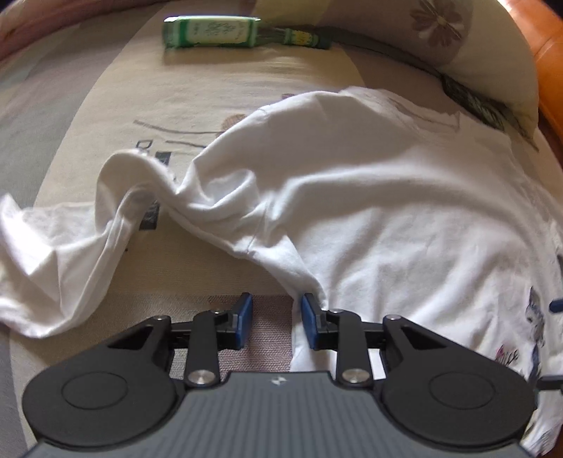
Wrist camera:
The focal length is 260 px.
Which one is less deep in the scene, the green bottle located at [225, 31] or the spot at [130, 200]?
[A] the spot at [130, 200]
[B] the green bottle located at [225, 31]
A

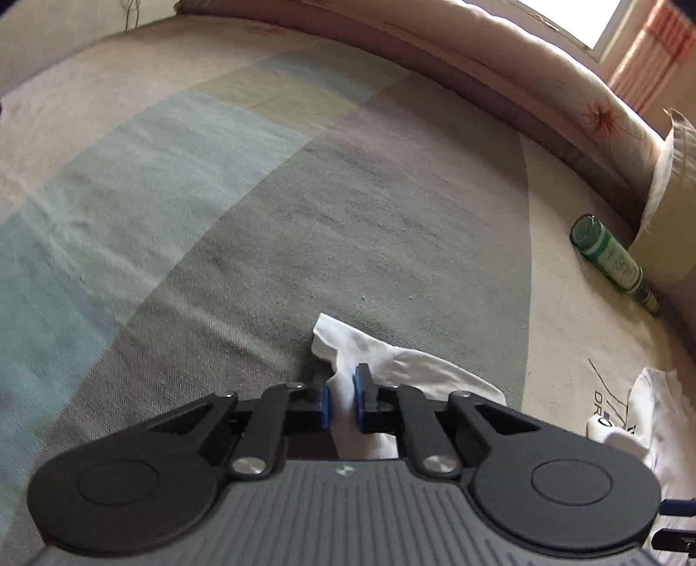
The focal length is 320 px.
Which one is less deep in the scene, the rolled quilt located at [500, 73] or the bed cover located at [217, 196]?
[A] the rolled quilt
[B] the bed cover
B

